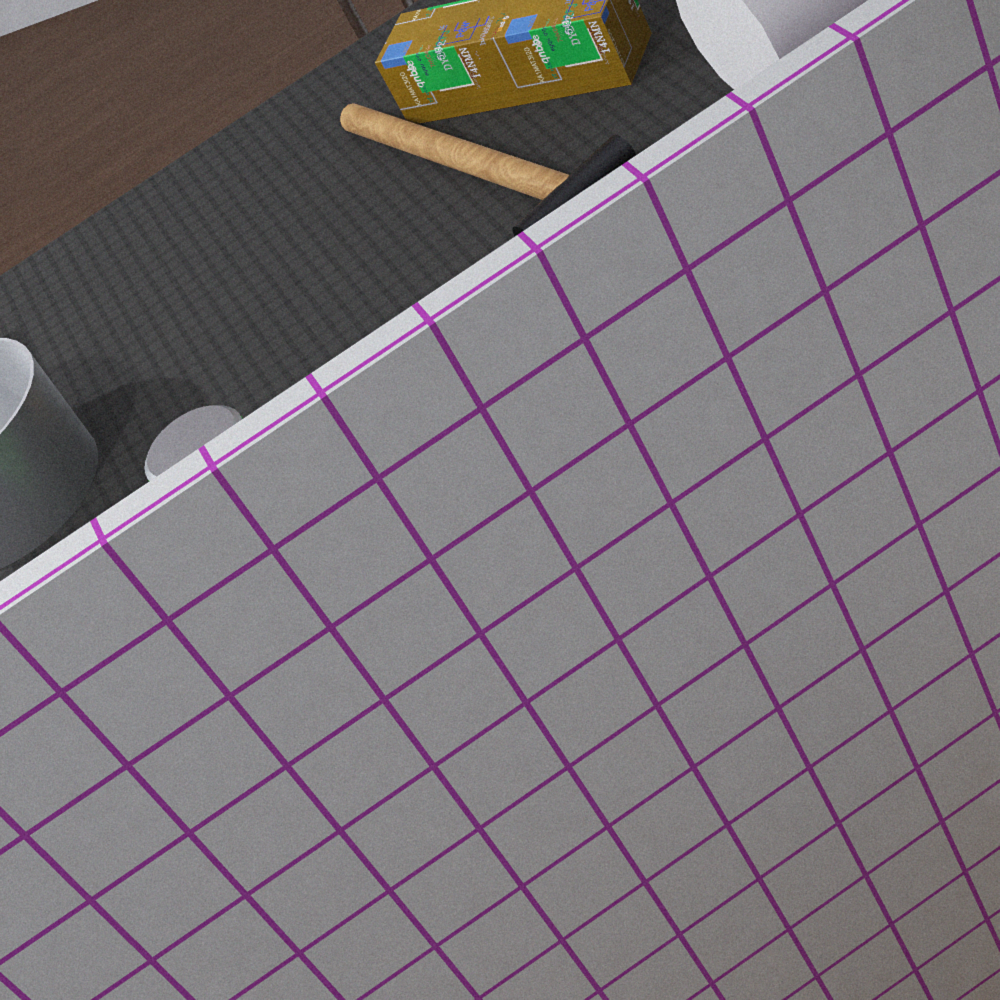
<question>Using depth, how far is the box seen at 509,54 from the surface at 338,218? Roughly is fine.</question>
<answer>about 0.2m</answer>
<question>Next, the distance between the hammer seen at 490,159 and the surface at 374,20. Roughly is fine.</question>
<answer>about 2.3m</answer>
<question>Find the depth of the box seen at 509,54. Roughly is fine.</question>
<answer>about 1.6m</answer>
